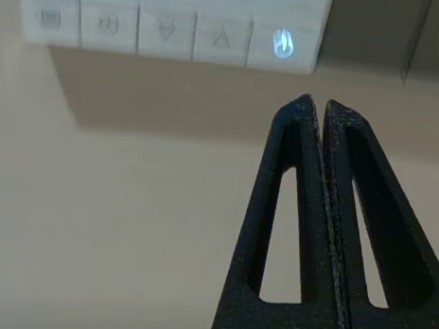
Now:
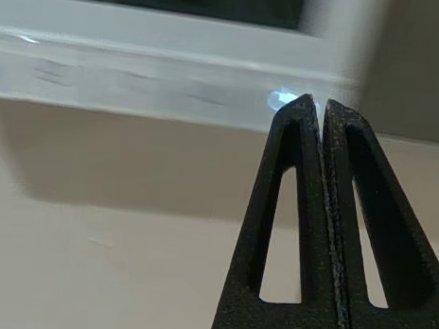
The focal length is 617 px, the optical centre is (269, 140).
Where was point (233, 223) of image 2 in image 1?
[238, 144]
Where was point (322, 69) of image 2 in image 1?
[304, 16]
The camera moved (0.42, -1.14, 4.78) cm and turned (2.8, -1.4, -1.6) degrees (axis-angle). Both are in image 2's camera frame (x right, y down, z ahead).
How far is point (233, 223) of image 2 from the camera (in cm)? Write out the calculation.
In image 1: (238, 144)
Lens distortion: small
With the camera's turn undone = (238, 144) rotated by (-2.8, 1.4, 1.6) degrees = (253, 174)
Parallax in y = 174 - 223 = -49 px
Pixels from centre = 174 - 140 = 34 px
Depth = (focal length × move down - pixels from centre × move ahead) / parallax = (617 × (-1.14) - 34 × 4.78) / (-49) = (-703.38 - 162.52) / (-49) = -865.9 / (-49) = 17.7 cm
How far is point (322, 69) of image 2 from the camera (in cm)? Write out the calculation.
In image 1: (304, 16)
Lens distortion: small
With the camera's turn undone = (304, 16) rotated by (-2.8, 1.4, 1.6) degrees = (322, 48)
Parallax in y = 48 - 69 = -21 px
Pixels from centre = 48 - 140 = -92 px
Depth = (focal length × move down - pixels from centre × move ahead) / parallax = (617 × (-1.14) - (-92) × 4.78) / (-21) = (-703.38 - (-439.76)) / (-21) = -263.62 / (-21) = 12.6 cm
